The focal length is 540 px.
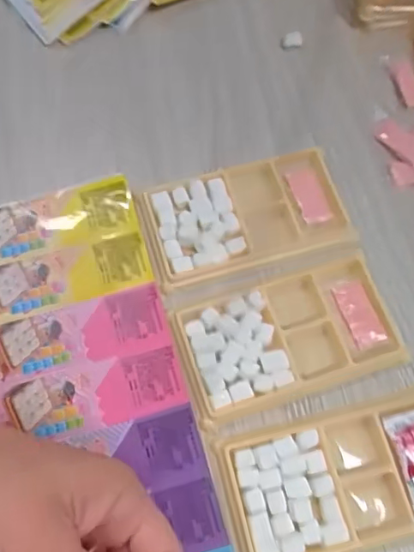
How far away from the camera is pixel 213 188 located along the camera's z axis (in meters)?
0.370

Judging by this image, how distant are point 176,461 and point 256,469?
4.6 centimetres

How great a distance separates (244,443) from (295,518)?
4.8cm

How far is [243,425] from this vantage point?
32.3 centimetres

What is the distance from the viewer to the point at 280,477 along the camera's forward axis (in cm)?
30.4

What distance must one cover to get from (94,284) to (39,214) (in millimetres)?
65

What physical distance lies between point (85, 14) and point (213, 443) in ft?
1.089

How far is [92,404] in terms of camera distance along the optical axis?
321mm

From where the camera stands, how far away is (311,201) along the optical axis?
1.235ft

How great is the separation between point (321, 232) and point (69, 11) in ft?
0.839

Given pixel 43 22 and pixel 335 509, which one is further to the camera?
pixel 43 22

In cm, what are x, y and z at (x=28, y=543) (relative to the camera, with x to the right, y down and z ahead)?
(-6.9, 10.4, 20.7)

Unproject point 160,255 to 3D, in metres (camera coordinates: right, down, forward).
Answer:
(-0.030, -0.014, 0.353)

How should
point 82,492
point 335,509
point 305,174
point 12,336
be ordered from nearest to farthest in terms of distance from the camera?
point 82,492
point 335,509
point 12,336
point 305,174

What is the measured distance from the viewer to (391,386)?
0.339m

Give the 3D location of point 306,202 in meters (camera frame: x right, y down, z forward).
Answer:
(0.069, -0.051, 0.376)

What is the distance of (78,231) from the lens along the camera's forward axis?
36.2 cm

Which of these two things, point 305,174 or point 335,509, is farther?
point 305,174

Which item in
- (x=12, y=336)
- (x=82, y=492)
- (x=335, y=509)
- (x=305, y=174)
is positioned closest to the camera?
(x=82, y=492)

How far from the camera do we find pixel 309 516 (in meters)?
0.296

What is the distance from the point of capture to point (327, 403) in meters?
0.335

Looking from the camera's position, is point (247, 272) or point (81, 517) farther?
point (247, 272)

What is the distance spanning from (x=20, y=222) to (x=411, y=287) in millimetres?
266
